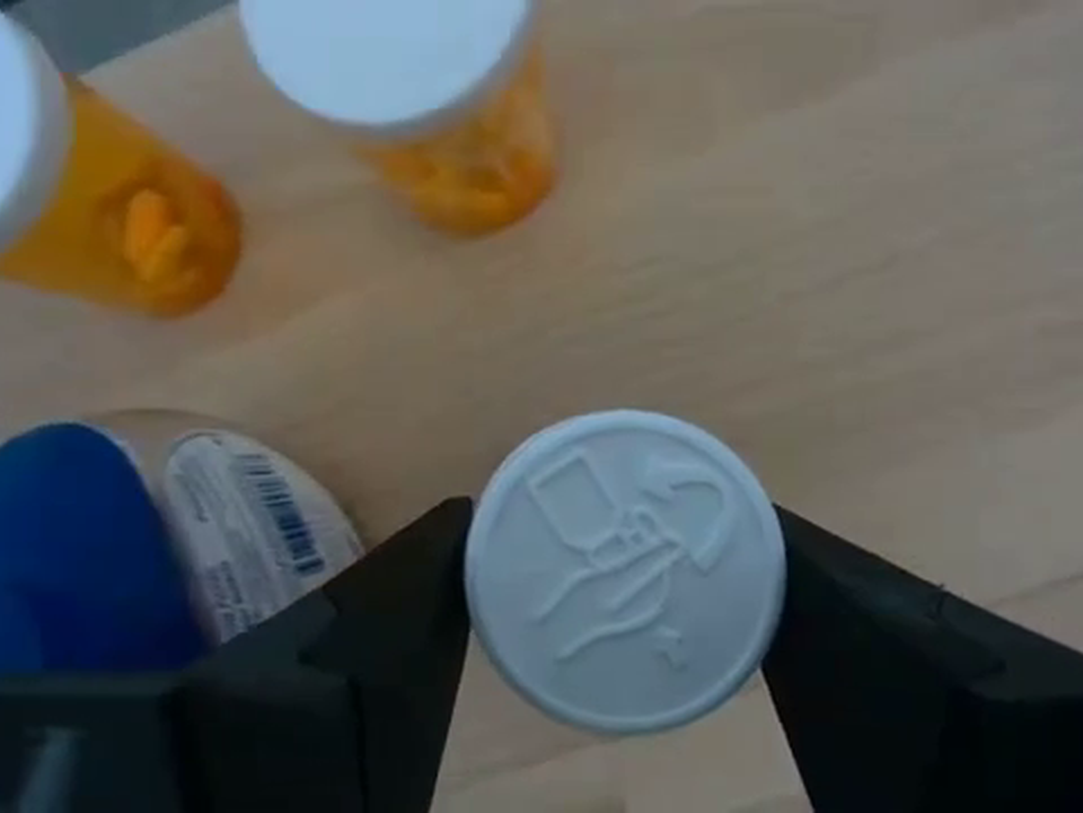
Query: Which way should the camera pan to push the orange bottle at column 7, row 181 further from the centre of the view, left or right? Return JSON.
Result: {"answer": "right"}
Query: If the white cap at column 623, row 543 and the orange bottle at column 7, row 181 swapped places, would the white cap at column 623, row 543 end up farther left in the picture? Return JSON.
Result: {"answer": "yes"}
Query: If the items were listed from top to bottom as they appear in the image, would the orange bottle at column 7, row 181 come after the white cap at column 623, row 543? Return JSON.
Result: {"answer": "no"}
